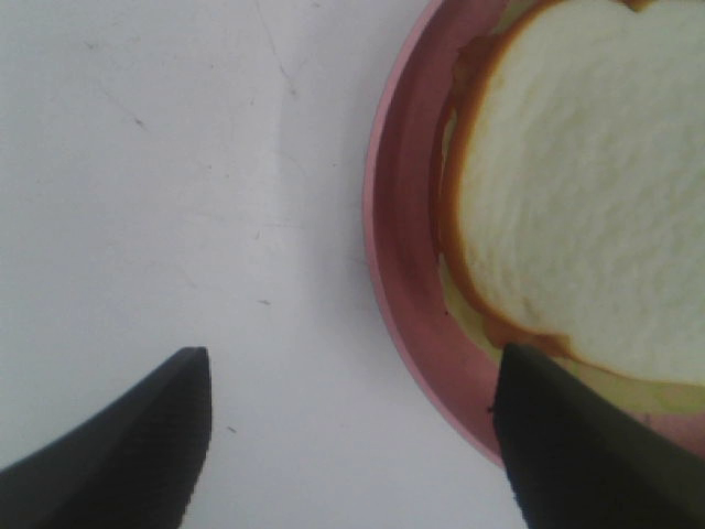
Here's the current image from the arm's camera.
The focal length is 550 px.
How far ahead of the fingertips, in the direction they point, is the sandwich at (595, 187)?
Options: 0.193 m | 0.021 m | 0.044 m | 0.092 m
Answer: 0.044 m
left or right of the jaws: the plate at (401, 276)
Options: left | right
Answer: right
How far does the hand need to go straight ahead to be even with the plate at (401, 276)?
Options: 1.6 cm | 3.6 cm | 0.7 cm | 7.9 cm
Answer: 7.9 cm
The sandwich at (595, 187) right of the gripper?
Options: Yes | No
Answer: Yes
